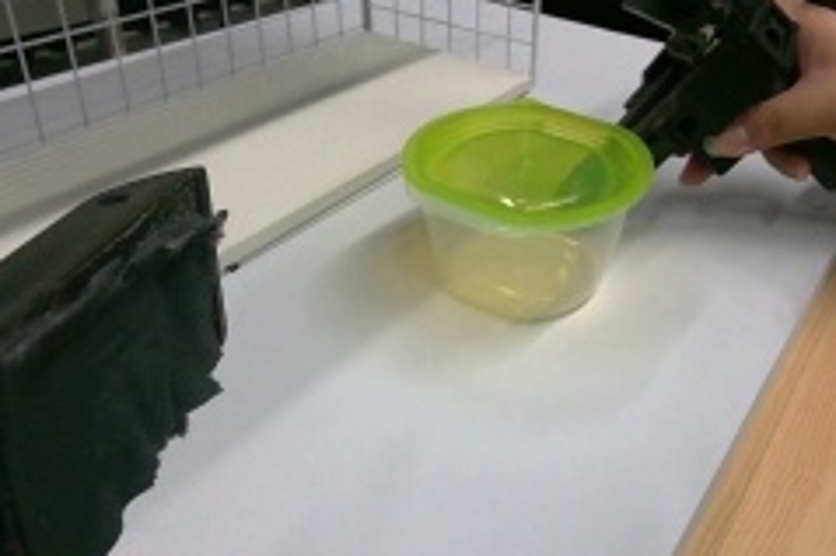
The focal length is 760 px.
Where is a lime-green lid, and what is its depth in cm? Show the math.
Location: (526, 166)
Endpoints: (419, 133), (633, 198)
Size in the image = sqrt((633 - 419)^2 + (198 - 133)^2) = 224 px
Physical size ≈ 9.8 cm
Distance from the camera = focal length * physical size / size in the image = 760 * 9.8 / 224 = 33.3 cm
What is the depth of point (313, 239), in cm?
37.0
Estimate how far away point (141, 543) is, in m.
0.224
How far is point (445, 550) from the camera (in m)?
0.228
